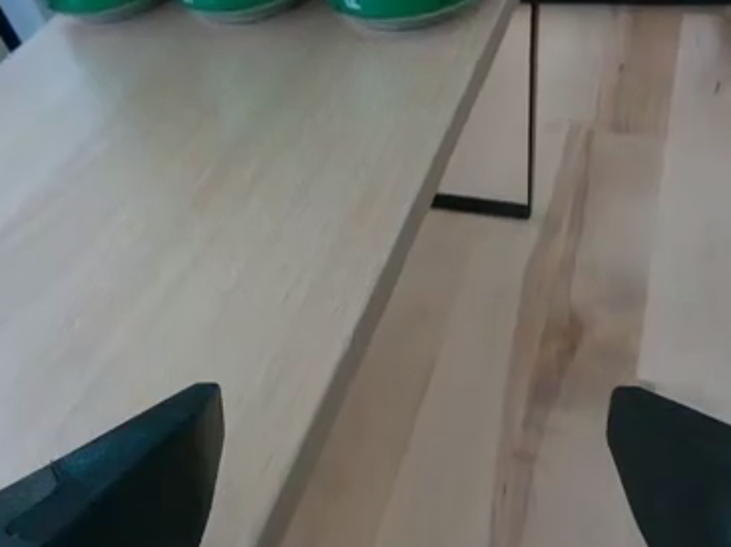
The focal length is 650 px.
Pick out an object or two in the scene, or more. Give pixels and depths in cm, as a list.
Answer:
- light-wood shelf [114, 235]: 17.9 cm

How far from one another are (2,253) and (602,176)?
30.8 cm

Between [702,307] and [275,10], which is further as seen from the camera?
[702,307]

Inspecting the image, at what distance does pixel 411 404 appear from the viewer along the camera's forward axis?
29.4cm

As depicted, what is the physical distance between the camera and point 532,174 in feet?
1.234

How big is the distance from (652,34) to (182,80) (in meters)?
0.358

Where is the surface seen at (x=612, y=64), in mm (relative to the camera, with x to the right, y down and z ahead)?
(165, -139, 437)

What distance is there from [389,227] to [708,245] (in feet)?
0.760

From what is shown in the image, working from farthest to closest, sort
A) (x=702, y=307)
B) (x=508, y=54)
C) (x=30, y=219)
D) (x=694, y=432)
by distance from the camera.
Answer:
1. (x=508, y=54)
2. (x=702, y=307)
3. (x=30, y=219)
4. (x=694, y=432)

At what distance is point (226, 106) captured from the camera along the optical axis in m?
0.212

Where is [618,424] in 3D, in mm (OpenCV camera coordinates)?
(41, 25, 104)

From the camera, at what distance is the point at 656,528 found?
3.60 inches

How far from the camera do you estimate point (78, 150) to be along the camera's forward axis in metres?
0.210

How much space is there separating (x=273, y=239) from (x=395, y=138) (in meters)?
0.048

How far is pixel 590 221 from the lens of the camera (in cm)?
34.9

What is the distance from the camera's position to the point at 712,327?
29.3cm

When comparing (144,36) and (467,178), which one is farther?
(467,178)

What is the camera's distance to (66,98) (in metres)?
0.234
